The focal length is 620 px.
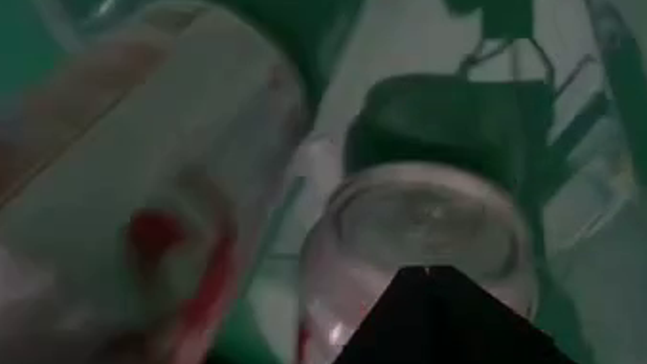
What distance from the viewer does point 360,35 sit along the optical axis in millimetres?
191

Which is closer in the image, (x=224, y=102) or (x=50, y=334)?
(x=50, y=334)

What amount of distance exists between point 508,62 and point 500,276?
2.53 inches

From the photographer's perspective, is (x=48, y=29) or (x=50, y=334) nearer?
(x=50, y=334)

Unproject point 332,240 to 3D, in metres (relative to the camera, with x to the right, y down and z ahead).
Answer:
(0.003, 0.018, 0.188)

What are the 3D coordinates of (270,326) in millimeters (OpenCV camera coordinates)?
(-22, 62, 267)

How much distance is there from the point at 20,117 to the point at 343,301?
3.80 inches

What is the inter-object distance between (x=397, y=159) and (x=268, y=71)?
5.4 centimetres

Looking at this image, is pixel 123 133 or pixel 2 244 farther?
pixel 123 133

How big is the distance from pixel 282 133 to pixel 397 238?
46 mm

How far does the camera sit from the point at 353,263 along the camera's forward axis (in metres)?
0.183

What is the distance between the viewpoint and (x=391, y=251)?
7.20 inches

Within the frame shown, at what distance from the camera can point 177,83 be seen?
15.2 cm

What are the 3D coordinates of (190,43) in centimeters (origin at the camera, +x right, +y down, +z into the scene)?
(-3.6, -3.7, 17.0)

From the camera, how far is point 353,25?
7.49 inches

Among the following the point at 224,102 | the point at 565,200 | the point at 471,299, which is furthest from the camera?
the point at 565,200

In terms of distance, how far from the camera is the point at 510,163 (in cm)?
20.2

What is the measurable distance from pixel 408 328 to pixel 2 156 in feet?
0.273

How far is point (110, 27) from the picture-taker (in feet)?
0.687

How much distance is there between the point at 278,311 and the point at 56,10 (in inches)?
5.52

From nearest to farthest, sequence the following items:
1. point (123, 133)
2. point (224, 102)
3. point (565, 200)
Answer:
1. point (123, 133)
2. point (224, 102)
3. point (565, 200)

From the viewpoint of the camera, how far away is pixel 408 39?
0.188 metres

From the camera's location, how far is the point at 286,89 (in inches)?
7.46
